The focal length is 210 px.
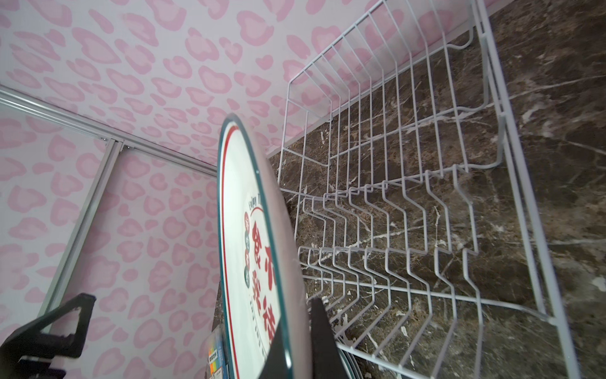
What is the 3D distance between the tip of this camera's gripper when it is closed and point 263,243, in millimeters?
46

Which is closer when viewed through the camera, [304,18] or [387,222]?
[387,222]

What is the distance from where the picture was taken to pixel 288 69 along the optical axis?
0.456 m

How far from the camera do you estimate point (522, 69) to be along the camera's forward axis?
0.266 metres

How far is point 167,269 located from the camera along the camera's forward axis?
70.2 centimetres

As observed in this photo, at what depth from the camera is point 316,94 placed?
50.7 cm

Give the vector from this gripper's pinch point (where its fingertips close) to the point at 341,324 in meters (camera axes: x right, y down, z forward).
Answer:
(0.068, 0.162, 0.263)

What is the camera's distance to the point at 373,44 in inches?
15.54

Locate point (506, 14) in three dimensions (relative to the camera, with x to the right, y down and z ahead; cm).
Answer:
(28.8, -23.1, 29.7)

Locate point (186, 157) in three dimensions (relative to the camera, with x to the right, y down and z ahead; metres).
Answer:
(-0.428, -0.113, 0.790)

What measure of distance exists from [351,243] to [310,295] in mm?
133

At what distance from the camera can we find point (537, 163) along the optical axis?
23.5cm

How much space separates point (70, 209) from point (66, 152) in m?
0.156

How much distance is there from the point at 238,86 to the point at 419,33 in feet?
1.253

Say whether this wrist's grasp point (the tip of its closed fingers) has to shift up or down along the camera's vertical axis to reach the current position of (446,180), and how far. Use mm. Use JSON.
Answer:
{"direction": "up", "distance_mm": 63}

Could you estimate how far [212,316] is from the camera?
2.490 ft

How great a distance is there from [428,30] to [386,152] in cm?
20.7

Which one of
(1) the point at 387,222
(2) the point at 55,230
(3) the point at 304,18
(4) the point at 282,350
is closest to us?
(4) the point at 282,350

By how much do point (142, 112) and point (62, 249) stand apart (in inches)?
15.58

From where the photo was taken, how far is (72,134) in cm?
61.6

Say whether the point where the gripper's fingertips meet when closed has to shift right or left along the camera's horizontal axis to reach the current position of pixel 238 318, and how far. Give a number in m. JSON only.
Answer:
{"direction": "left", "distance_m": 0.053}

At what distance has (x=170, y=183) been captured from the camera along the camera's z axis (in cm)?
76.6

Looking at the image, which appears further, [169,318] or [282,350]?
[169,318]

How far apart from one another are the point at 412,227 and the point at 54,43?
0.762m

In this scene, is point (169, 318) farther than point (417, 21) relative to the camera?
Yes

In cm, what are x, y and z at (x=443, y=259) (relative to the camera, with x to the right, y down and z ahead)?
(18.5, 8.5, 27.6)

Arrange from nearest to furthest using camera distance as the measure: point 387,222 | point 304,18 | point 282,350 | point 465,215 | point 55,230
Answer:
point 282,350 < point 465,215 < point 387,222 < point 304,18 < point 55,230
